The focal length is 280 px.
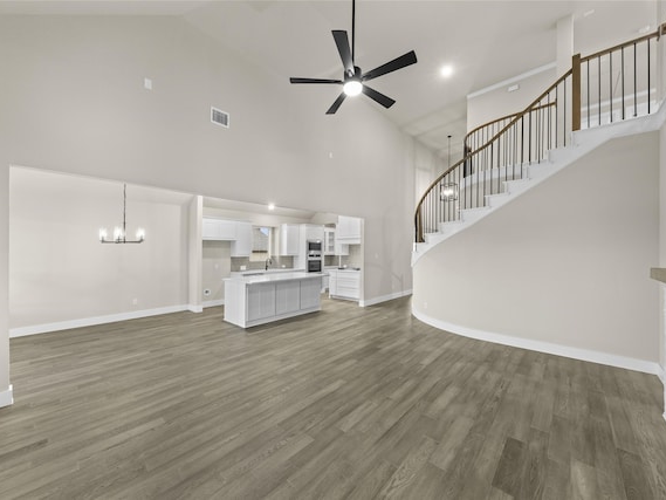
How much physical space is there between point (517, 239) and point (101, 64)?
19.5 feet

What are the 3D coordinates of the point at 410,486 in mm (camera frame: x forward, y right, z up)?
(1693, 471, -1438)

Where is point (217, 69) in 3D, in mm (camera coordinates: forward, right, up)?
(4544, -1886, 2936)

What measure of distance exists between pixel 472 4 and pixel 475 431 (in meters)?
5.62

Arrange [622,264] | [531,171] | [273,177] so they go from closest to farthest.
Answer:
[622,264] → [531,171] → [273,177]

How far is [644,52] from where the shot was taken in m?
5.54

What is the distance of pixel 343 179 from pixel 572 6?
15.7 feet

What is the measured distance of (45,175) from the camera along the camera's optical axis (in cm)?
478

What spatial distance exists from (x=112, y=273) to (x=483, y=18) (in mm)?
8141

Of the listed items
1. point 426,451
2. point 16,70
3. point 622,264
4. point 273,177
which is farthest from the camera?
point 273,177

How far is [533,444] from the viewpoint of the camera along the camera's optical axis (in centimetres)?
208

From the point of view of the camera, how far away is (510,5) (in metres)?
4.32

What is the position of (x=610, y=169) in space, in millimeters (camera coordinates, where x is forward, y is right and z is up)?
(3523, 3518, 1023)

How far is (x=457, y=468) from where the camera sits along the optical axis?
6.04 ft

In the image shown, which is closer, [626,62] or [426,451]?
[426,451]

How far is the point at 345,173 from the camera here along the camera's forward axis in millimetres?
6835

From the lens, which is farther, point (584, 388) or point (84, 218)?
point (84, 218)

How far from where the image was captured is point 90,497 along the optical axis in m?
1.62

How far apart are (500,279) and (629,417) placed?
219 cm

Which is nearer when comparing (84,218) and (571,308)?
(571,308)

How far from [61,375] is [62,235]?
3076 mm

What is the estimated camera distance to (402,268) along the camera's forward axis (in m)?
8.85

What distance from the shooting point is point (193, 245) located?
6.61 metres
